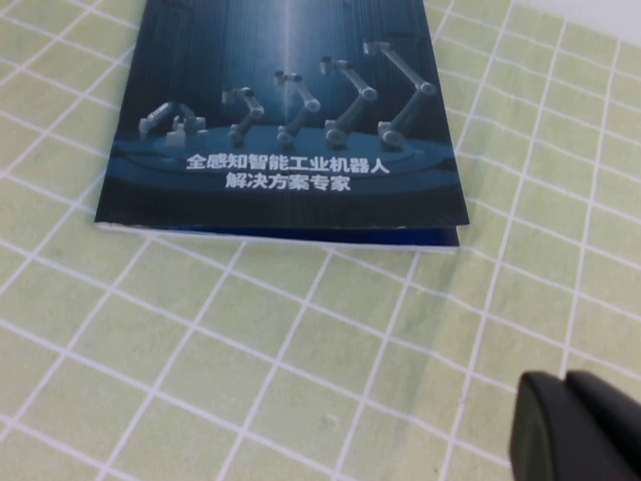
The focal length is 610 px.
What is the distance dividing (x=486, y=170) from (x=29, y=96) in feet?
1.004

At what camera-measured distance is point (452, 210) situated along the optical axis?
38.6cm

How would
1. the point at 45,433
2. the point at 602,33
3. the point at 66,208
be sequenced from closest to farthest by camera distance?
the point at 45,433, the point at 66,208, the point at 602,33

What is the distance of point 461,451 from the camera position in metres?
0.306

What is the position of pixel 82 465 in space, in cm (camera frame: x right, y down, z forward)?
(-10.7, 9.6, 27.7)

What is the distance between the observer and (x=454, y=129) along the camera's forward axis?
0.441 m

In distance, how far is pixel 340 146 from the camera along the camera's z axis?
404 mm

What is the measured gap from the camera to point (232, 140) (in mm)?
393

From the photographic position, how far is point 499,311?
357mm

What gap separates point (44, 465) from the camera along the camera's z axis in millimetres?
275

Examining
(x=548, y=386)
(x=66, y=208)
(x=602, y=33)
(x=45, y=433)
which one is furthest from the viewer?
(x=602, y=33)

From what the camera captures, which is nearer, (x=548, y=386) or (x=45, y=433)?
(x=548, y=386)

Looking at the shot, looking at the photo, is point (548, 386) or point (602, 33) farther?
point (602, 33)

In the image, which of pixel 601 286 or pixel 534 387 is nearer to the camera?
pixel 534 387

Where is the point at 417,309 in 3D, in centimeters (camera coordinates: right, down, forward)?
(5.6, 3.2, 34.9)

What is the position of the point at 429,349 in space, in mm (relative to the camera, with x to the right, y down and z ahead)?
(61, 53, 336)

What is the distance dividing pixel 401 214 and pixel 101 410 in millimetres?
204

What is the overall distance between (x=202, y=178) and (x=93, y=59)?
0.434 feet

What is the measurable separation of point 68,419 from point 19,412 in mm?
23

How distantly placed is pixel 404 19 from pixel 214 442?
0.367 metres

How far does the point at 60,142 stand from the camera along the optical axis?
0.377 metres

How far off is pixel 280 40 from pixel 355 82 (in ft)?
0.222

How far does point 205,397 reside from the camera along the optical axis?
0.992ft
